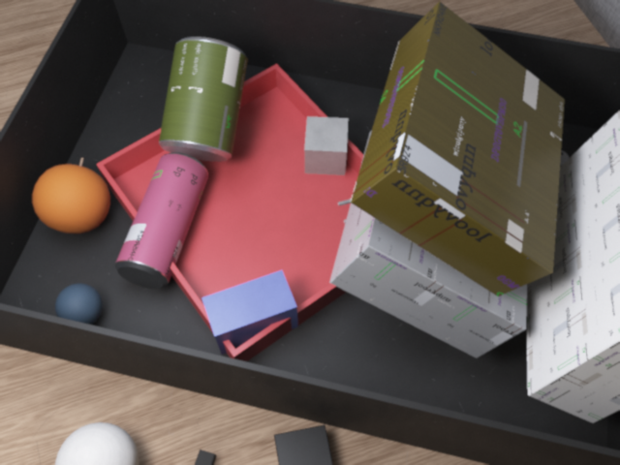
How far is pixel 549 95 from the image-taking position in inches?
24.00

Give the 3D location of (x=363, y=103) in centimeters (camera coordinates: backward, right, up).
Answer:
(-78.3, 6.3, 15.1)

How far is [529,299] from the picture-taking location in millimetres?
590

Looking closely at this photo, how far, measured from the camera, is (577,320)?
512 mm

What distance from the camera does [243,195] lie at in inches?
28.32

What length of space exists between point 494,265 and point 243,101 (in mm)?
379

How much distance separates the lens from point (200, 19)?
76.5 centimetres

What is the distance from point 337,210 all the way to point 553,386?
0.288m

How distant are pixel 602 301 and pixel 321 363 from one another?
0.846 ft

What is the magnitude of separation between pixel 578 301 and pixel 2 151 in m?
0.520

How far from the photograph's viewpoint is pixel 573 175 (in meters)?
0.608

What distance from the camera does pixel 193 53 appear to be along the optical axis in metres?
0.652

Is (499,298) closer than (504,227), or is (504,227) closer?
(504,227)

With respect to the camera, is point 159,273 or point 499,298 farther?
point 159,273

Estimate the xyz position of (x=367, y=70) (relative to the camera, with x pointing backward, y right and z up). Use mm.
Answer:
(-770, 66, 186)

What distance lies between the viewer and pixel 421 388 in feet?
2.037

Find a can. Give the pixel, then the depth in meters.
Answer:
[162, 221], 0.645 meters

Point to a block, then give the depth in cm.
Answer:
[250, 309], 60.2 cm
